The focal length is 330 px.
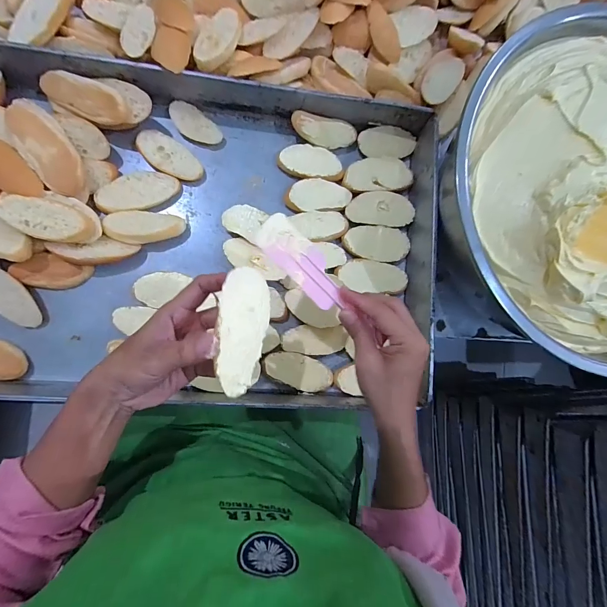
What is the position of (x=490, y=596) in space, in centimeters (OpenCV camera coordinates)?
(38.6, 60.6, 68.4)

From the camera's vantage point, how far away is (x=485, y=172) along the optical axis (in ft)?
1.057

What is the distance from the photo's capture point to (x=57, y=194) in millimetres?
371

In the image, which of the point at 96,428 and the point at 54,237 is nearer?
the point at 96,428

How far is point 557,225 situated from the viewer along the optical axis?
0.297 m

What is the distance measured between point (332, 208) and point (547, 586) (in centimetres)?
70.6

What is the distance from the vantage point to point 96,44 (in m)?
0.370

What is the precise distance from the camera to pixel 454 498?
80.6 centimetres

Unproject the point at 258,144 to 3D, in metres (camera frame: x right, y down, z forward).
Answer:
(-0.059, -0.210, 0.436)

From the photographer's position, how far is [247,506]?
0.245 metres

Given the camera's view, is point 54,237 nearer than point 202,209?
Yes

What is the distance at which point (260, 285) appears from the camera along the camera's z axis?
0.824 ft

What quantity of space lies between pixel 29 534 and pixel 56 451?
0.196ft

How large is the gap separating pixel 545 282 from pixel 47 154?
535mm

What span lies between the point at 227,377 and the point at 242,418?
247mm

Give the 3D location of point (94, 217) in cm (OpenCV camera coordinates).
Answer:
(-23.8, -9.9, 37.7)

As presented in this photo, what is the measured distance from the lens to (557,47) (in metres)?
0.358

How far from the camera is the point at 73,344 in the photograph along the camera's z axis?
0.394 m

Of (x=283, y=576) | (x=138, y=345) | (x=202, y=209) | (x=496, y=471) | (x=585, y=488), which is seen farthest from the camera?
(x=496, y=471)

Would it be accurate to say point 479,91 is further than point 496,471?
No

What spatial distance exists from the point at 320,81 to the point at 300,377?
383 mm

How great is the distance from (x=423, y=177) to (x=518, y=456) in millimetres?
537

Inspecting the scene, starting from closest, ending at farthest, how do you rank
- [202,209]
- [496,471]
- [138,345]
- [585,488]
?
[138,345] → [202,209] → [585,488] → [496,471]
